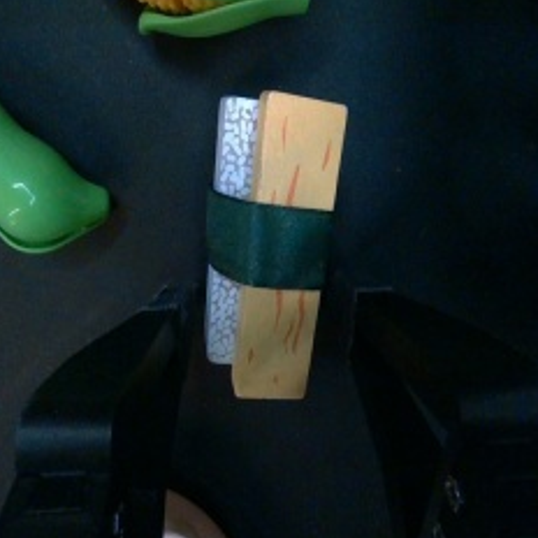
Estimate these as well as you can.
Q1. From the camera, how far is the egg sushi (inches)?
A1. 4.6 in

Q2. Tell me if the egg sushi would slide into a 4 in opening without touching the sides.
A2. Yes

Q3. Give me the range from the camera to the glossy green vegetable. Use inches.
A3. 4.7 in

